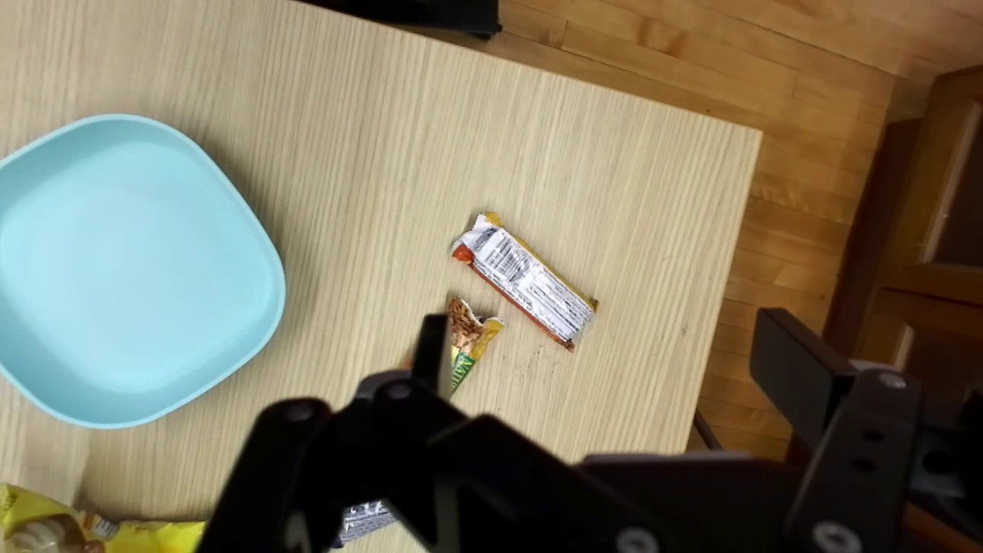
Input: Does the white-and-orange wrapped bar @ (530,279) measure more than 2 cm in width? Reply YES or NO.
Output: YES
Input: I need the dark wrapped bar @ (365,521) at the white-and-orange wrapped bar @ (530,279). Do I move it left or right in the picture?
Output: right
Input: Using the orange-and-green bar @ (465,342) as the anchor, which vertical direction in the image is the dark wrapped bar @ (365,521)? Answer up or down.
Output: down
